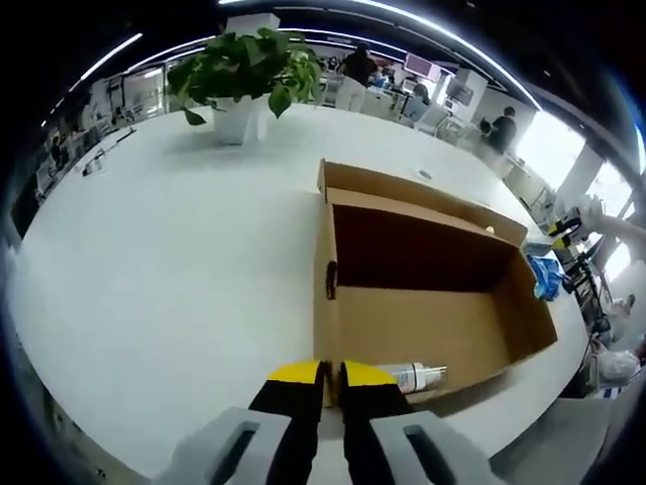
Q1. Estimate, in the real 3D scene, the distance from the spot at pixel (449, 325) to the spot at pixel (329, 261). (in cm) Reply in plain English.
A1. Measured point to point, the spot at pixel (449, 325) and the spot at pixel (329, 261) are 18.8 cm apart.

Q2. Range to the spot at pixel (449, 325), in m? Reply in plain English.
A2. The z-distance from the camera to the spot at pixel (449, 325) is 0.227 m.

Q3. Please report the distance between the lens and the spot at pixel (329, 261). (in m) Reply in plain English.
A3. Looking through the camera, the spot at pixel (329, 261) is about 0.138 m away.

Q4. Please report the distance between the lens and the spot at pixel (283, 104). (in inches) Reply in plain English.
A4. The z-distance from the camera to the spot at pixel (283, 104) is 12.1 in.

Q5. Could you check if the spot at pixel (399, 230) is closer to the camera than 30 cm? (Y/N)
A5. Y

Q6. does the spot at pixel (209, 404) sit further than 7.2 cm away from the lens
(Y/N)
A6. Y

